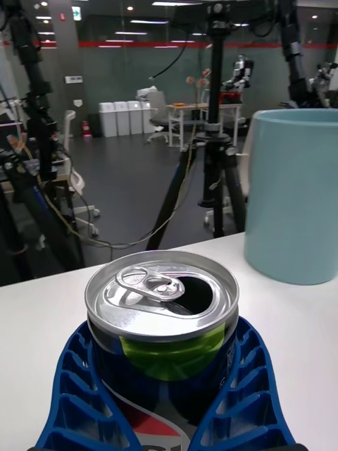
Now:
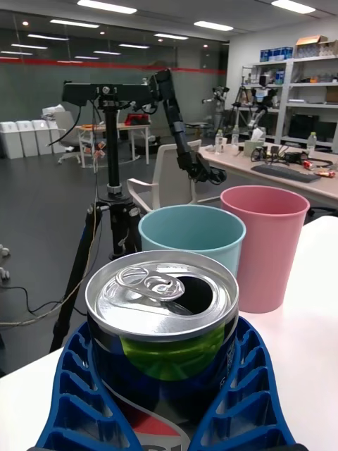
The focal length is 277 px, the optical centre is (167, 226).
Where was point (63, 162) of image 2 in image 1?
[151, 141]
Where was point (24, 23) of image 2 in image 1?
[129, 8]
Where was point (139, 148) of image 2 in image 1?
[228, 130]
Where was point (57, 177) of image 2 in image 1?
[145, 154]
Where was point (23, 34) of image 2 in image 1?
[127, 20]
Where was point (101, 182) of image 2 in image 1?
hidden
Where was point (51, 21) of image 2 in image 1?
[153, 4]
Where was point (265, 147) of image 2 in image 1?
out of view
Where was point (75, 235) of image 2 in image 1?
[158, 205]
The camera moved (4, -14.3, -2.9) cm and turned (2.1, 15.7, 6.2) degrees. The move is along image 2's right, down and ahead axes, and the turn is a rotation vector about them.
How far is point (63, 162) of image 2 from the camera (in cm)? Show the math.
In image 1: (151, 141)
Lens distortion: small
With the camera's turn undone = (151, 141) rotated by (-2.1, -15.7, -6.2) degrees = (63, 154)
Disparity in y = 154 − 162 = -8 px, too small to triangulate
Depth by eye ≈ 555.5 cm
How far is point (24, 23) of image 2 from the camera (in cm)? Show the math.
In image 1: (129, 8)
Lens distortion: small
With the camera's turn undone = (129, 8) rotated by (-2.1, -15.7, -6.2) degrees = (24, 15)
Disparity in y = 15 − 23 = -8 px, too small to triangulate
Depth by eye ≈ 552.1 cm
